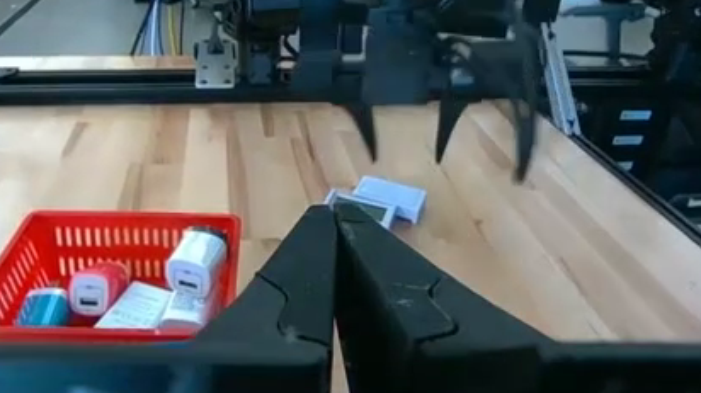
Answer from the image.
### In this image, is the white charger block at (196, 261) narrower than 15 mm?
nope

